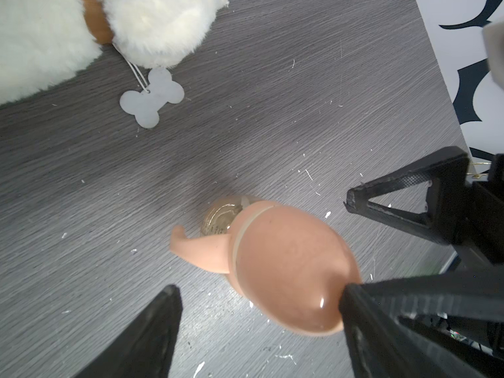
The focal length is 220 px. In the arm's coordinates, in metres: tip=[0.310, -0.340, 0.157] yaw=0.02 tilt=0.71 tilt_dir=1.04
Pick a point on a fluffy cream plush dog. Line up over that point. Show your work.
Fluffy cream plush dog: pixel (14, 40)
Going straight down, the gripper lands at: (234, 275)
Offset right in the picture ≈ -0.119 m
Offset up in the picture ≈ 0.123 m
Picture right, in the arm's axes = (cos(yaw), sin(yaw)) = (cos(0.02), sin(0.02)) = (1.000, 0.020)
Picture up, in the arm's axes = (-sin(yaw), cos(yaw)) = (-0.020, 1.000)
Move = offset right × picture right + offset up × picture up = -0.119 × (1.000, 0.020) + 0.123 × (-0.020, 1.000) = (-0.121, 0.121) m
Goal = tip + move = (0.310, -0.340) + (-0.121, 0.121) = (0.189, -0.219) m
Length of the move = √((-0.121)² + 0.121²) = 0.171 m
Lined up before the move (within 0.02 m)? 0.171 ≥ 0.02, so no
